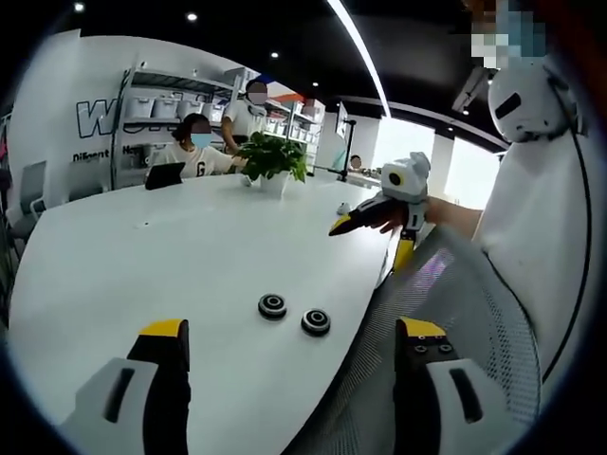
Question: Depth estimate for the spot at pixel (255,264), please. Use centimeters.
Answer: 40.3 cm

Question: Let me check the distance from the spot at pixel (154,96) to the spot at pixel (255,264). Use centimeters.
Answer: 293.4 cm

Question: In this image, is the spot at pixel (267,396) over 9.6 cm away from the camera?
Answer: Yes

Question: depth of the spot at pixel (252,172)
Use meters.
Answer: 0.936 m

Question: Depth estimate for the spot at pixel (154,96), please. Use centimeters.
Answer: 169.1 cm

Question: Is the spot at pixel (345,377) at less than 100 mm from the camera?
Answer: No

